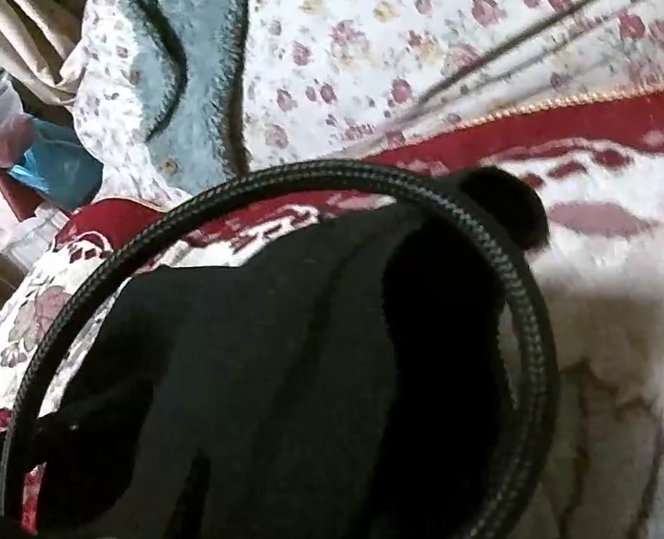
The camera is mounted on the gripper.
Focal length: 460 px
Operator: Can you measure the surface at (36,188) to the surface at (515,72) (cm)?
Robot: Around 124.2 cm, point to point.
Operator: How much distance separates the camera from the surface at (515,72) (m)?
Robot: Roughly 0.345 m.
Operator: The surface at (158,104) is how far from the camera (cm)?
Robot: Approximately 66.0 cm.
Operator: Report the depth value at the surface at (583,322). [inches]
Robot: It's about 6.2 in away.
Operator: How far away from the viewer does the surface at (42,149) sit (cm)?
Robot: The depth is 106.6 cm.
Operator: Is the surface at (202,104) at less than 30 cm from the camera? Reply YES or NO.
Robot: NO.
